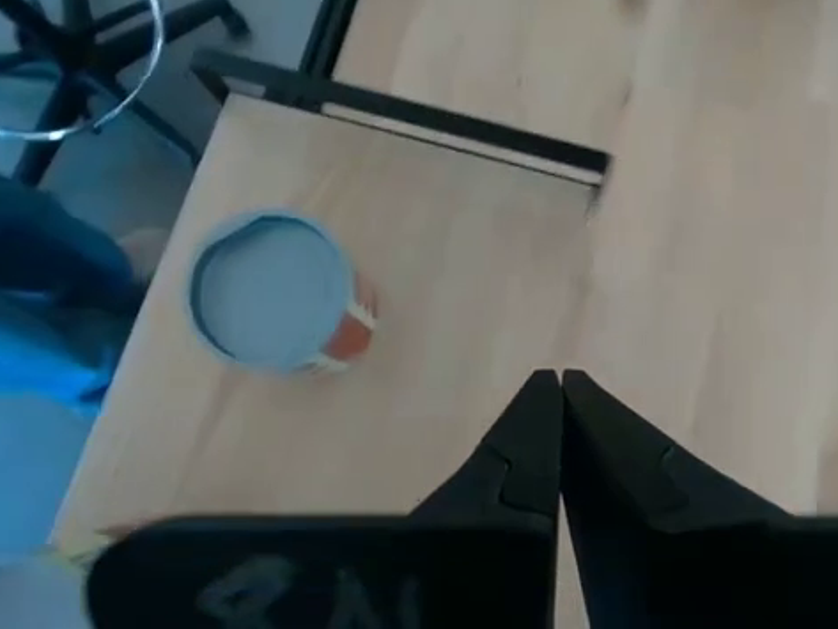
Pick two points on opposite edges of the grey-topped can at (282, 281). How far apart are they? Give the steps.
Real size ≈ 6.3 cm
Endpoints: (282, 211), (282, 371)
Apparent size = 371 − 211 = 160 px
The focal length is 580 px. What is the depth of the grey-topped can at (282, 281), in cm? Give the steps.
Depth = focal length × real size ÷ apparent size = 580 × 6.3 ÷ 160 = 22.8 cm
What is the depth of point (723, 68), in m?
0.470
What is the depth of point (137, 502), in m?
0.259
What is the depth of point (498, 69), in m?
0.468
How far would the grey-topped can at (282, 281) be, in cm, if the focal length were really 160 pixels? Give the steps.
Depth = focal length × real size ÷ apparent size = 160 × 6.3 ÷ 160 = 6.3 cm
